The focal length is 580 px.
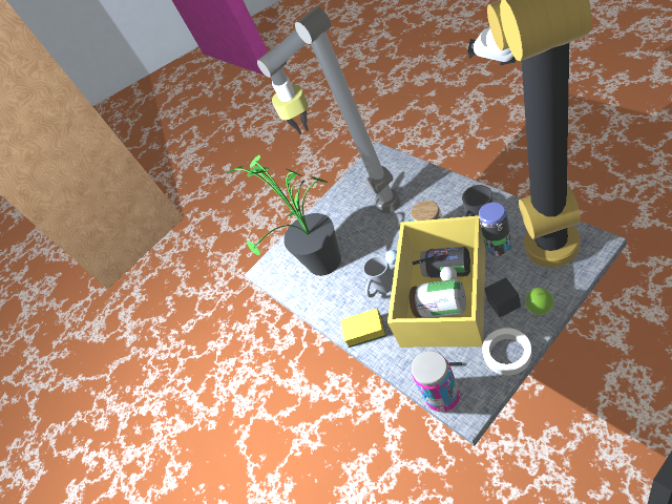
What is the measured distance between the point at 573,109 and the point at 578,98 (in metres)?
0.079

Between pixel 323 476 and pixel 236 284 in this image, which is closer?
pixel 323 476

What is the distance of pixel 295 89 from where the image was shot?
1.702 m

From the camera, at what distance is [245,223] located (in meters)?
2.913

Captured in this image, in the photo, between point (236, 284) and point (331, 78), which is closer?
point (331, 78)

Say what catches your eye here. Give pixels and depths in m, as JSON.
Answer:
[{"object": "mug", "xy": [378, 281], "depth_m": 1.495}, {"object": "block", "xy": [502, 297], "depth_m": 1.347}, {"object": "jar", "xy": [438, 299], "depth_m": 1.367}]

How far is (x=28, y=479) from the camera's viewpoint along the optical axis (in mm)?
2396

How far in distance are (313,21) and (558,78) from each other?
0.560m

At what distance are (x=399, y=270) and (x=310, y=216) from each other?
0.330m

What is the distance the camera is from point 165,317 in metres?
2.698

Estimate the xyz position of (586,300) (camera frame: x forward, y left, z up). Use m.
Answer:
(2.054, -0.889, -0.173)

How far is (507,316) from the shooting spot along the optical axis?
1.377 metres

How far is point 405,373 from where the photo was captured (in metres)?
1.376

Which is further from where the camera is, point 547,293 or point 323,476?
point 323,476

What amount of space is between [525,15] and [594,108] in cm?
195.2

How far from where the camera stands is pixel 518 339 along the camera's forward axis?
4.327 ft

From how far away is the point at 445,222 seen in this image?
1462mm

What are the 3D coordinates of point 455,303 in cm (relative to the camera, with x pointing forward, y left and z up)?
(135.1, -27.8, -12.1)
